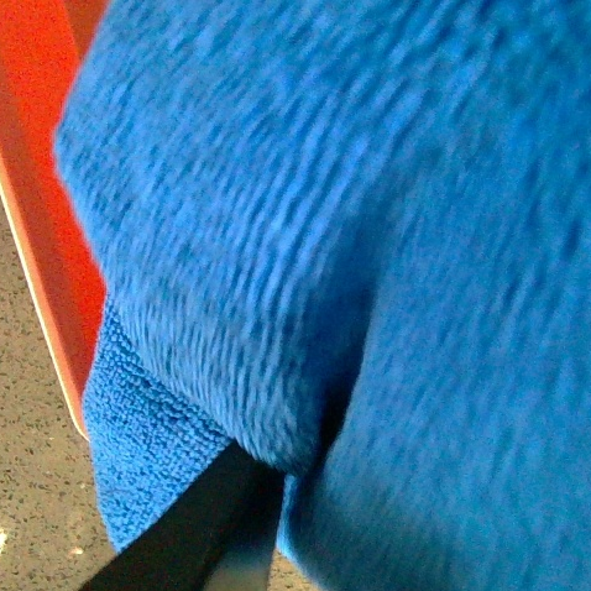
Horizontal and vertical move so the jaws point at the blue towel located at column 329, row 308? Reply in plain English. -> Needs 9 mm left and 38 mm up to point at the blue towel located at column 329, row 308.
